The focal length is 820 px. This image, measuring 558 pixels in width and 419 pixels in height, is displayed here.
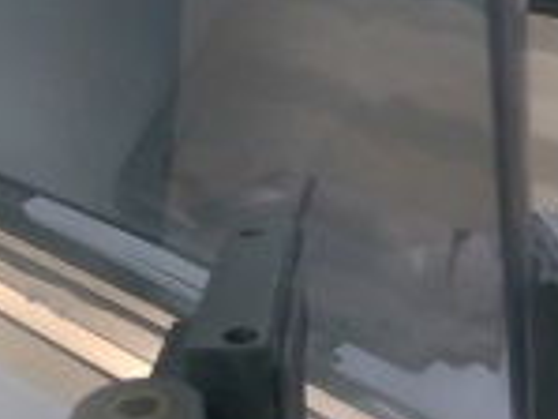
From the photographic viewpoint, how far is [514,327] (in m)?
0.089

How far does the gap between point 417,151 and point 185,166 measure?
50 millimetres

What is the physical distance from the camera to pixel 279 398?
74 mm

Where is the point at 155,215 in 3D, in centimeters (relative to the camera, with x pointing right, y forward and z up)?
(-2.1, 14.3, -0.1)

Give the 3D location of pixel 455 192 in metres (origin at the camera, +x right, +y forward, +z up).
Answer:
(0.019, 0.088, 0.002)

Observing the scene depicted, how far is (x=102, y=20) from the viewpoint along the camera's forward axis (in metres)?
0.129

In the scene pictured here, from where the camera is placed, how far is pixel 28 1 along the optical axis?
0.143 meters

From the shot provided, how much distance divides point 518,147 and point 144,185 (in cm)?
7.7

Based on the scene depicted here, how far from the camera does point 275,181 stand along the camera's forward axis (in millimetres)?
112

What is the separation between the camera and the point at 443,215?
9.0 cm

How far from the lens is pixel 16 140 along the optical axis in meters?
0.170

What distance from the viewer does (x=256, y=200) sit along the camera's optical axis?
0.118m

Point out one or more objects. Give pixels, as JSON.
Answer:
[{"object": "lid", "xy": [338, 20]}]
